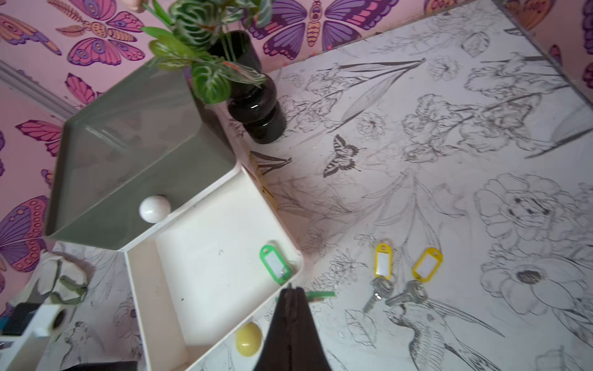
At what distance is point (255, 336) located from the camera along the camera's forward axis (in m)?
0.22

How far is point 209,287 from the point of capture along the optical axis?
0.28 m

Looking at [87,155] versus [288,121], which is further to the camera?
[288,121]

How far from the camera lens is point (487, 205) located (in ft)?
0.97

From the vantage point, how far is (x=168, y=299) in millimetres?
284

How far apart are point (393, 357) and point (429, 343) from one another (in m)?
0.05

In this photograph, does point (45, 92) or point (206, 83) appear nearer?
point (206, 83)

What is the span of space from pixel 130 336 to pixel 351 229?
431 mm

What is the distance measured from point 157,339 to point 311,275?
207 mm

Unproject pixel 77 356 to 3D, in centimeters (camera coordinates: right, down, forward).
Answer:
(-39.9, 30.3, 38.8)

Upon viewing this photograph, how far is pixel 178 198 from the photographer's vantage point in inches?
10.09

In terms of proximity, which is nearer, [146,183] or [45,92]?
[146,183]

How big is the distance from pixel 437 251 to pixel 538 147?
21.3cm

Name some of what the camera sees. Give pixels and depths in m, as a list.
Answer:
- table (449, 145): 0.345 m
- white plastic drawer (208, 257): 0.298 m
- green-tagged metal keys (275, 263): 0.261 m
- round yellow knob (248, 338): 0.218 m

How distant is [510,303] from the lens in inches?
9.74

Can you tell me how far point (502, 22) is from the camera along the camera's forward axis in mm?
408

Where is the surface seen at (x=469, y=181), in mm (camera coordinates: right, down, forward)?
(269, -1, 314)

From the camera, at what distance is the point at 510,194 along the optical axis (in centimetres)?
29.4
